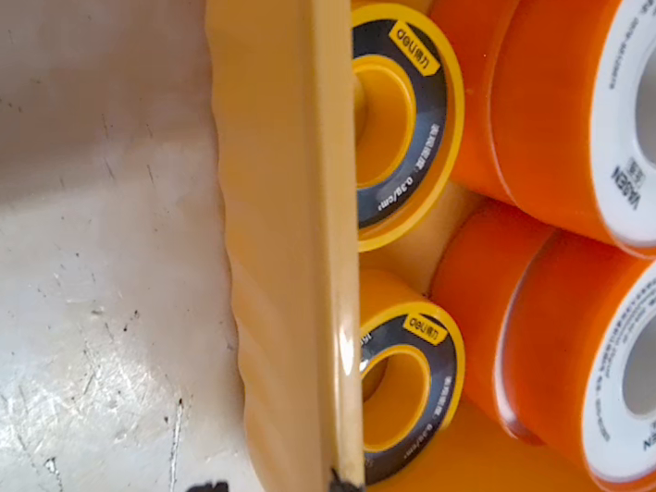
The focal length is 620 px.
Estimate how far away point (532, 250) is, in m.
0.170
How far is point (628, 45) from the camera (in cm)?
13.1
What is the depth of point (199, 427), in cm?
16.0
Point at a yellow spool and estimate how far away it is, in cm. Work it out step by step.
Position in the image: (402, 57)
Edges: (406, 7), (412, 227)
Size in pixels = sqrt((412 - 406)^2 + (227 - 7)^2) = 220 px
Physical size ≈ 4.8 cm
Depth = focal length * physical size / size in pixels = 620 * 4.8 / 220 = 13.5 cm
